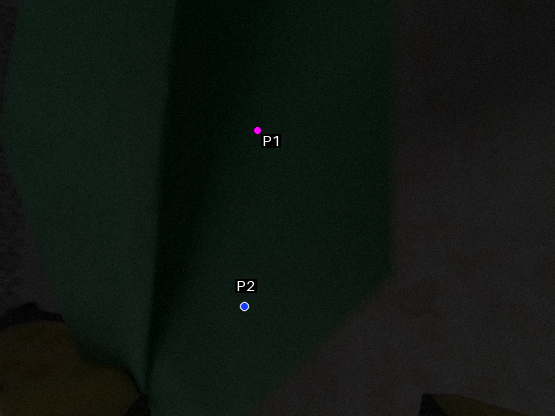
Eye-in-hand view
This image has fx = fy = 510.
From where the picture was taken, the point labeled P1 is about 12.0 centimetres away.
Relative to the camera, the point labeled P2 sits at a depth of 13.2 centimetres.
